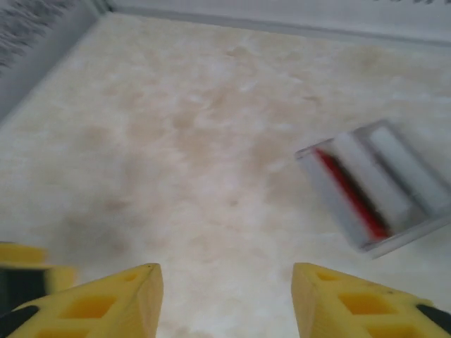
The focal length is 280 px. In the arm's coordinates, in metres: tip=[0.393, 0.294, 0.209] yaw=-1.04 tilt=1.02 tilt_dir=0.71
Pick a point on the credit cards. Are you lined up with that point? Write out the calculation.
Credit cards: pixel (373, 186)
Where the gripper would land if it went straight down: (285, 315)
Error right in the picture: about 0.088 m
Error up in the picture: about 0.087 m
Picture right, in the arm's axes = (cos(yaw), sin(yaw)) = (cos(-1.04), sin(-1.04)) = (0.506, -0.862)
Picture up, in the arm's axes = (-sin(yaw), cos(yaw)) = (0.862, 0.506)
Move = error right * picture right + error up * picture up = 0.088 * (0.506, -0.862) + 0.087 * (0.862, 0.506) = (0.120, -0.032) m
Goal = tip + move = (0.393, 0.294) + (0.120, -0.032) = (0.513, 0.262) m
Length of the move = sqrt(0.120^2 + (-0.032)^2) = 0.124 m
Lined up (within 0.02 m)? 0.124 >= 0.02, so no
